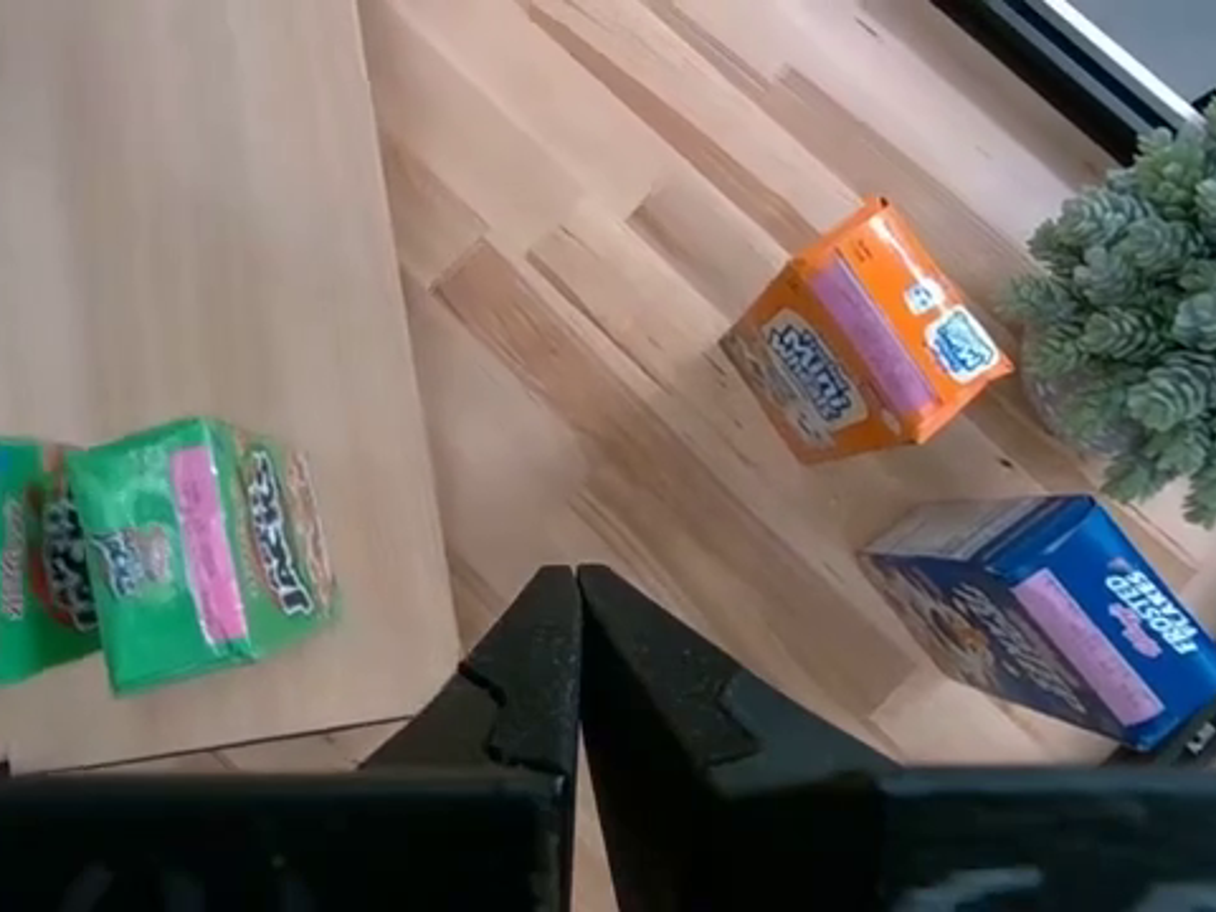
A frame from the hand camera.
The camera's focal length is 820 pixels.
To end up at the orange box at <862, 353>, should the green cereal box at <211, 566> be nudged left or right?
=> Right
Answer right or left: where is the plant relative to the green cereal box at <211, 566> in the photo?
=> Right
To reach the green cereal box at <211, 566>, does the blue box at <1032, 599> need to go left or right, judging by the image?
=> Left
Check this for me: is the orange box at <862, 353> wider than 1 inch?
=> Yes
